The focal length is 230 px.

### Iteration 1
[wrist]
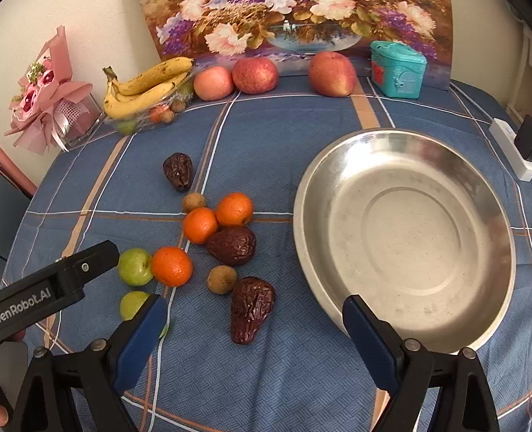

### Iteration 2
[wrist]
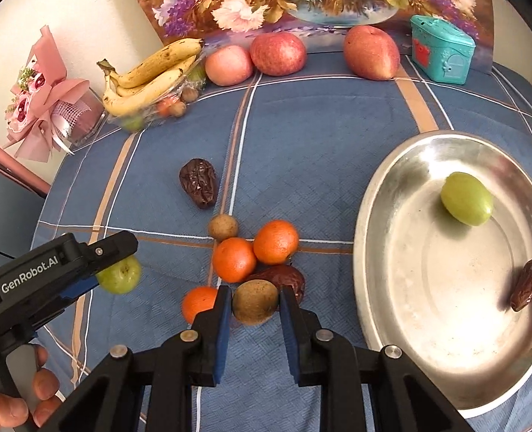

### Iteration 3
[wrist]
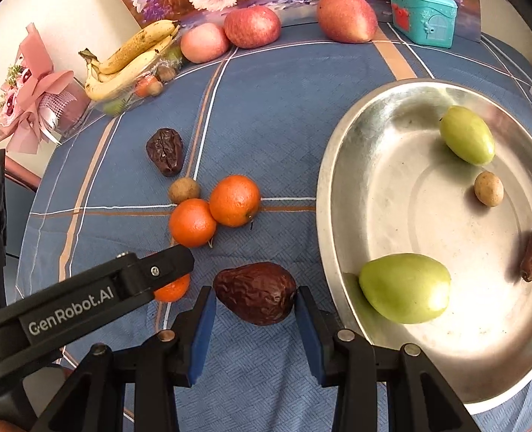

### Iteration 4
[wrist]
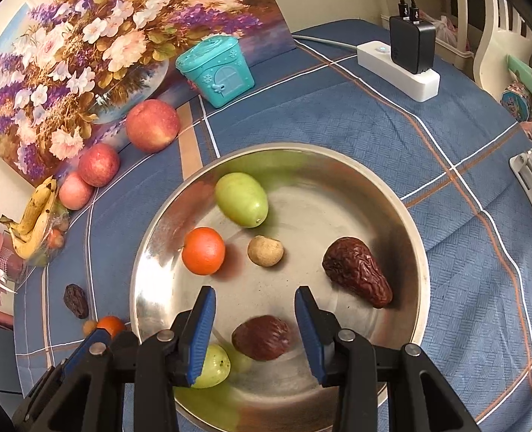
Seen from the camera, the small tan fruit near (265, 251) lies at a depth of 16cm.
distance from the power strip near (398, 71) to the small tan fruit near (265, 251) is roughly 25cm
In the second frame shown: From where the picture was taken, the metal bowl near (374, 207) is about 15cm away.
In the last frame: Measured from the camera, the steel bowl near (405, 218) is 13cm away.
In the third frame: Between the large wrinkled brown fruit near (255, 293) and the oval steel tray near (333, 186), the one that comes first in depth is the large wrinkled brown fruit.
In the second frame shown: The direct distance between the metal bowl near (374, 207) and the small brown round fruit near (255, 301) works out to 10cm.
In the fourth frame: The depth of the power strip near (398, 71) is 20cm.
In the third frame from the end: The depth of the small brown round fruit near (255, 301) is 11cm.
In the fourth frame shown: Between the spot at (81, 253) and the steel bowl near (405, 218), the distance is 41cm.
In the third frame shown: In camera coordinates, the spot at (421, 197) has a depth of 13cm.
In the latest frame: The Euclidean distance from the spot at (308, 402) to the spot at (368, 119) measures 25cm.
